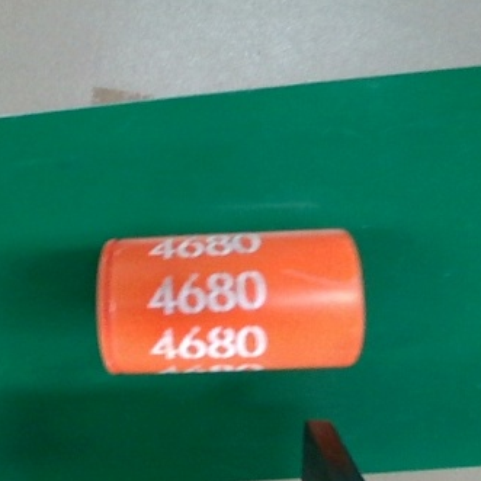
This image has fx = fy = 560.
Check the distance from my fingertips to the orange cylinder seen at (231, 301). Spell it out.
Two inches.

